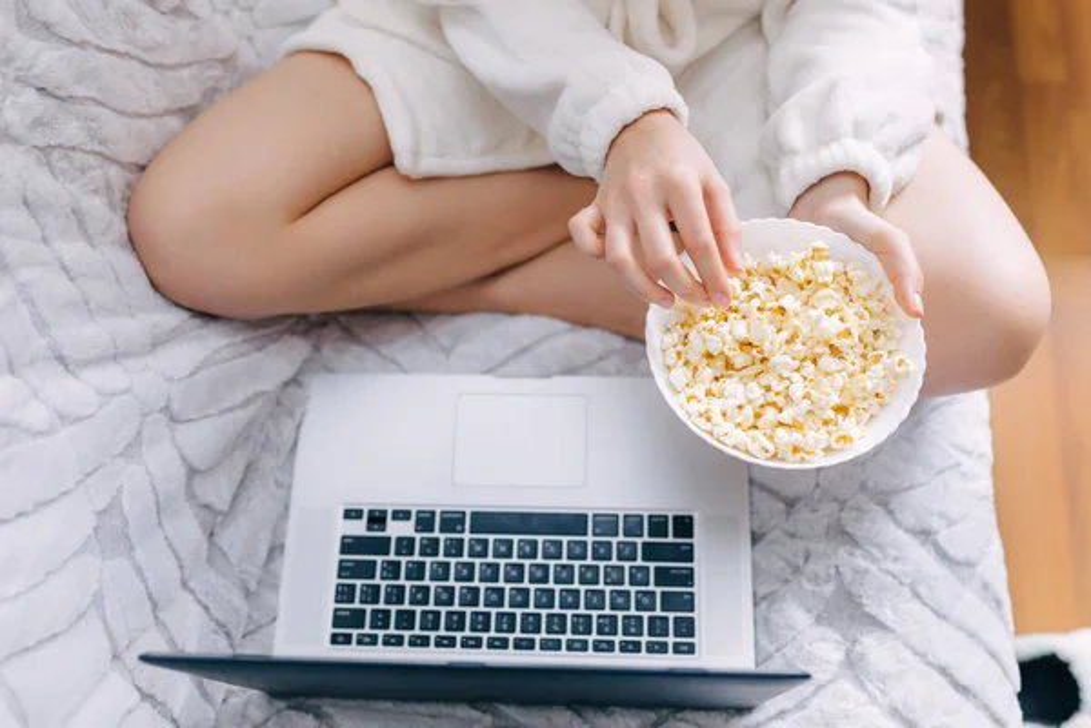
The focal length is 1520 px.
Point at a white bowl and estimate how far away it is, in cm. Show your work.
Location: (844, 253)
Endpoints: (688, 261), (913, 399)
Span in pixels = sqrt((913 - 688)**2 + (399 - 261)**2) = 264 px
Physical span ~ 17.9 cm
Depth = focal length * physical span / span in pixels = 1520 * 17.9 / 264 = 103.1 cm
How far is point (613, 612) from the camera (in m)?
1.176
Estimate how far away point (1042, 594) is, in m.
1.294
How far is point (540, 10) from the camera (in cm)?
115.8
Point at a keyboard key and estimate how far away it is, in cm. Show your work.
Location: (528, 523)
Endpoints: (470, 523), (586, 525)
Span in pixels = sqrt((586 - 470)**2 + (525 - 523)**2) = 116 px
Physical span ~ 9.2 cm
Depth = focal length * physical span / span in pixels = 1520 * 9.2 / 116 = 120.6 cm
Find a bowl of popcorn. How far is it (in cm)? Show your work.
Location: (791, 352)
Endpoints: (657, 377), (922, 330)
Span in pixels = sqrt((922 - 657)**2 + (377 - 330)**2) = 269 px
Physical span ~ 18.1 cm
Depth = focal length * physical span / span in pixels = 1520 * 18.1 / 269 = 102.3 cm
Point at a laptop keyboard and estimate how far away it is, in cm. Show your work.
Location: (515, 581)
Endpoints: (337, 577), (693, 585)
Span in pixels = sqrt((693 - 337)**2 + (585 - 577)**2) = 356 px
Physical span ~ 27.9 cm
Depth = focal length * physical span / span in pixels = 1520 * 27.9 / 356 = 119.1 cm
